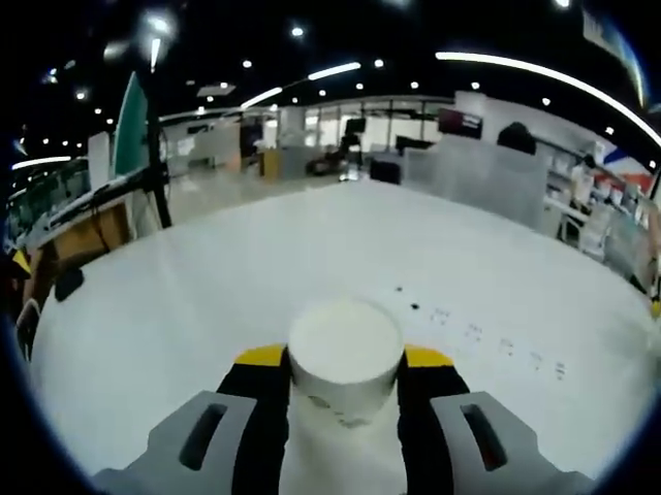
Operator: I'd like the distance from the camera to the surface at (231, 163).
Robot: It's 510.0 cm away.
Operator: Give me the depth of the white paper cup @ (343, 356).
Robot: Looks like 8.2 cm.
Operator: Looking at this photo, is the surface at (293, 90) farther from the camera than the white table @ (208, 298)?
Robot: yep
